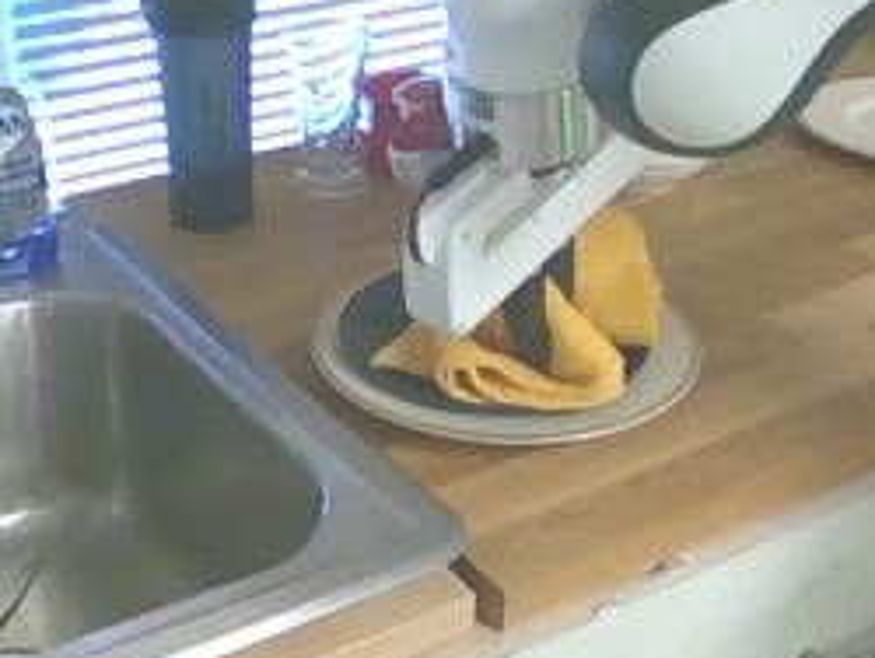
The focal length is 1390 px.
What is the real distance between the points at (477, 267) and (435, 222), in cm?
4.0
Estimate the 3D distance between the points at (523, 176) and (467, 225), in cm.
4.9
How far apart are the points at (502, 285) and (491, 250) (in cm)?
2.9
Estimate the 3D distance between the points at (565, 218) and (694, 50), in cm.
22.5
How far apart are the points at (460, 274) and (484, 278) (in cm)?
2.6
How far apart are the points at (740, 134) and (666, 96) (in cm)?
3.9
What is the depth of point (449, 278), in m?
0.725
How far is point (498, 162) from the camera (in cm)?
73.3
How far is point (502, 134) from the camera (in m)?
0.720
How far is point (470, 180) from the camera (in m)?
0.732
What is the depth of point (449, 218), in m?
0.715
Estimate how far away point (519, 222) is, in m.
0.756
